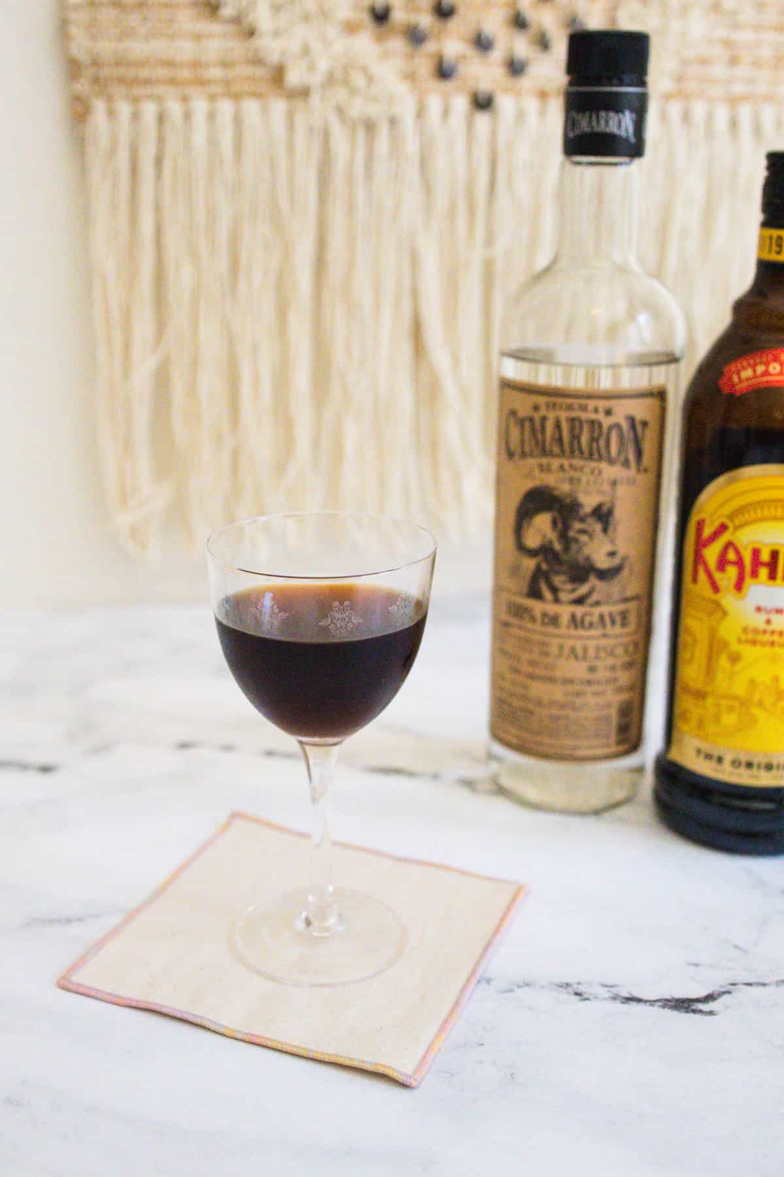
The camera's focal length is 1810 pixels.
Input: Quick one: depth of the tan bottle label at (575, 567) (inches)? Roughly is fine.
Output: around 28 inches
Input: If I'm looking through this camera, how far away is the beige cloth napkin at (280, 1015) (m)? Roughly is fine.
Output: around 0.60 meters
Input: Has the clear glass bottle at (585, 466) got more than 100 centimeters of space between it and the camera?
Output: no
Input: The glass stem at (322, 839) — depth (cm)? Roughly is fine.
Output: around 64 centimeters
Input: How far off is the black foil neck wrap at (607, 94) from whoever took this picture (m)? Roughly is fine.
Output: around 0.66 meters
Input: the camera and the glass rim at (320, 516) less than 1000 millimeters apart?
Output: yes
